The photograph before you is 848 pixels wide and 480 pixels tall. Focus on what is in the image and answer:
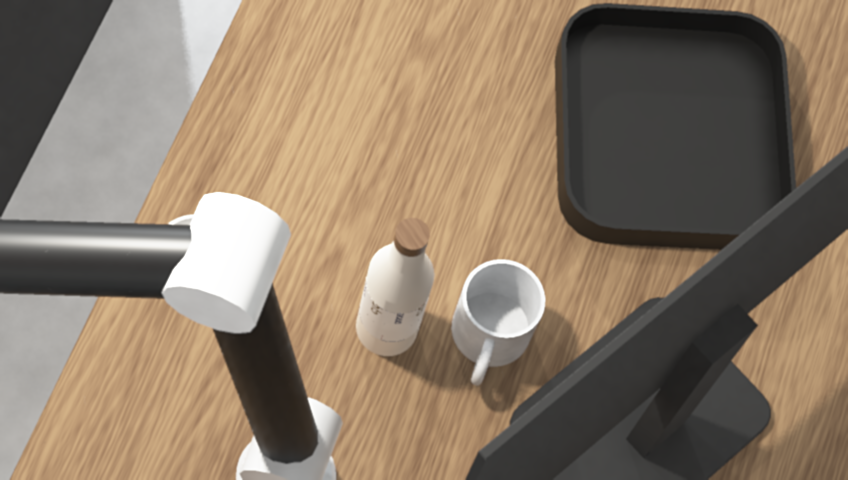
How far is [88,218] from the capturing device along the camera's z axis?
2824mm

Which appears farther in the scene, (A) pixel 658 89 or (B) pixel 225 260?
(A) pixel 658 89

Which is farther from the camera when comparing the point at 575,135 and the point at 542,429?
the point at 575,135

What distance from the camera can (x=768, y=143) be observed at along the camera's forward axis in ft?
6.832

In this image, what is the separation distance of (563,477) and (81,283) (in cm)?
63.7

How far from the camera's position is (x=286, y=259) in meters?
1.974

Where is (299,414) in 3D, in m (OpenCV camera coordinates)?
(-0.103, 0.144, 1.664)

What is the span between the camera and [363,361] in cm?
194.2

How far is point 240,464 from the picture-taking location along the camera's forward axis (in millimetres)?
1854

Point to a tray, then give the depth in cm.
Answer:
[670,124], 207.8 cm

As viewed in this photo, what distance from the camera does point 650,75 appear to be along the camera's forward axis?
209.8 centimetres

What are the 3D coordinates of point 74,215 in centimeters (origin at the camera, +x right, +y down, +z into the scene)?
(-48.8, -3.4, 282.4)

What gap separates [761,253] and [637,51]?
1.923 ft

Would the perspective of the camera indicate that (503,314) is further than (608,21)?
No

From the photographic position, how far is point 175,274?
141.6 cm

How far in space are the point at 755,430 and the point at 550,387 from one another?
0.665ft

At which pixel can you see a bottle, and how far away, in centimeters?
(396, 291), 180.9 centimeters

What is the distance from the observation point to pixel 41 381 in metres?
2.724

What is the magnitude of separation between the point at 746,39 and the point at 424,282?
20.69 inches
